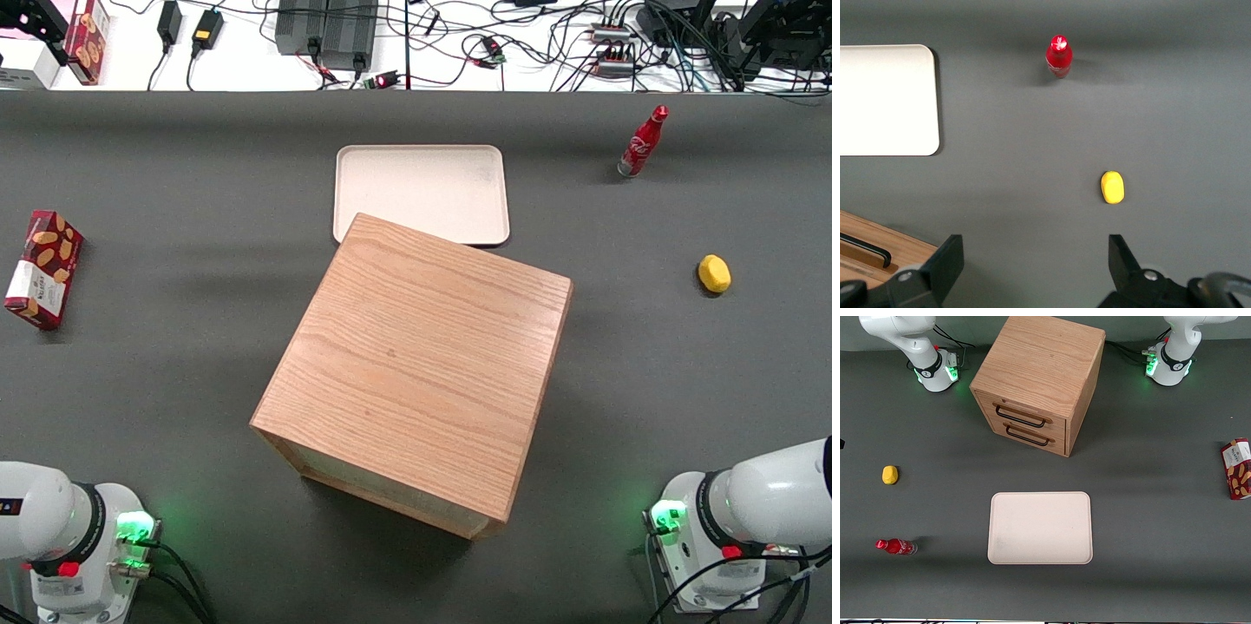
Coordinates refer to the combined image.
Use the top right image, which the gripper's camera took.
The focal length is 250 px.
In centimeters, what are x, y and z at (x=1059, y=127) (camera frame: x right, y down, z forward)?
(2.6, -6.5, 60.1)

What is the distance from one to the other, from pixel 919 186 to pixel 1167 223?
0.645 m

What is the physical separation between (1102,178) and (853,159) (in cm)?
63.6

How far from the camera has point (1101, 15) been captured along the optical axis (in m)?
0.562

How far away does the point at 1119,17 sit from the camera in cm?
56.2

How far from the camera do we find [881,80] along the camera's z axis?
0.599 metres

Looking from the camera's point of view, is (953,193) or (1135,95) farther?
(953,193)

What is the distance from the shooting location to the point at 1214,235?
62.7 centimetres

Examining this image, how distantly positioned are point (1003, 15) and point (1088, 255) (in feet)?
2.060

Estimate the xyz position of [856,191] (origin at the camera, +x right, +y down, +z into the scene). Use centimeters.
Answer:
(-50.4, 10.0, 64.3)

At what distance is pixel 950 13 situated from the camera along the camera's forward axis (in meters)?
0.573

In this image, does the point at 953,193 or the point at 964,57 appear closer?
the point at 964,57

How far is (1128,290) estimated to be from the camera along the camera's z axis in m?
0.086

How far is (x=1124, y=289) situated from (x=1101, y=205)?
0.552 metres

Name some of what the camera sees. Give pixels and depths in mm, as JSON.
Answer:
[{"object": "bottle", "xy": [1058, 54], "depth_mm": 422}, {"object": "tray", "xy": [897, 109], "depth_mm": 608}]

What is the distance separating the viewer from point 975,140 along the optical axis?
613mm

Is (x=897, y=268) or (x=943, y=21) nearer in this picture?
(x=897, y=268)

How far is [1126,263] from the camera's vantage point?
0.106m
